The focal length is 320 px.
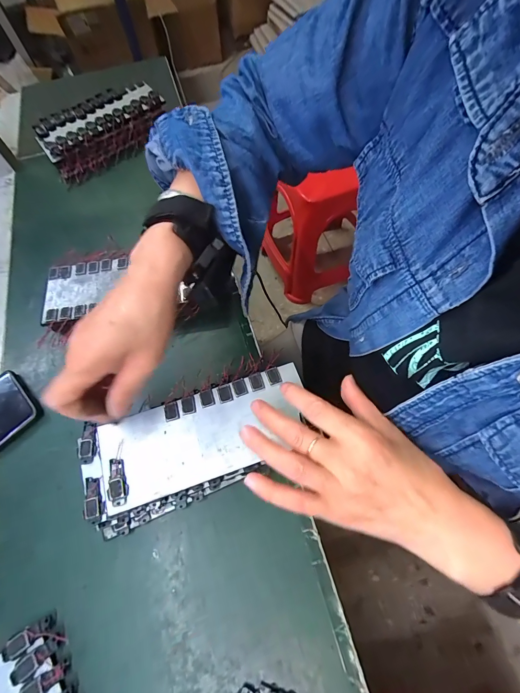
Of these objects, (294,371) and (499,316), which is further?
(294,371)

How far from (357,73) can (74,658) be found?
514 mm

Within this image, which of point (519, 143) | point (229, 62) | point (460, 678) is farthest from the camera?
point (229, 62)

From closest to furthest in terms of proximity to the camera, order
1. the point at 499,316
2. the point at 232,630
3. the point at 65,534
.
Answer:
the point at 499,316 → the point at 232,630 → the point at 65,534

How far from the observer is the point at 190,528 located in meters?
0.30

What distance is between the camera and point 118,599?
28.5cm

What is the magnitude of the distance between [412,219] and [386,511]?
0.659 ft

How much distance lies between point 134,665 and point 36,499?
17.3 centimetres

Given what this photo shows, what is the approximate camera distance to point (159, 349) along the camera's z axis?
0.813 ft

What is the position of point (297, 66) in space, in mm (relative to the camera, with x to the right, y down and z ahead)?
(30, -220, 250)

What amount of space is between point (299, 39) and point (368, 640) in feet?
3.80

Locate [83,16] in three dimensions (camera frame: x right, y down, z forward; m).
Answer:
(-0.905, -1.692, 1.631)

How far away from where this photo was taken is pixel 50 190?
508 millimetres

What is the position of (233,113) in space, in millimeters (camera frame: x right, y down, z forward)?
(-24, -208, 285)

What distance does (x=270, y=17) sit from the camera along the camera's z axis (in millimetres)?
1898

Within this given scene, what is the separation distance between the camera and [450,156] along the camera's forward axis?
0.618 feet

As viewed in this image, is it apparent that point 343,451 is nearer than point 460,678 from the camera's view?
Yes

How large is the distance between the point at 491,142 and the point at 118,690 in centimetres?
44.9

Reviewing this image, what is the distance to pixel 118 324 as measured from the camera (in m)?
0.23

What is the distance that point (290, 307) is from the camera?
4.051ft

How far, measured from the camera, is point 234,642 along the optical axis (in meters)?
0.27

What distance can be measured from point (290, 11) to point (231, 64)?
45.8 cm

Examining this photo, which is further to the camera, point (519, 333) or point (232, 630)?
point (232, 630)
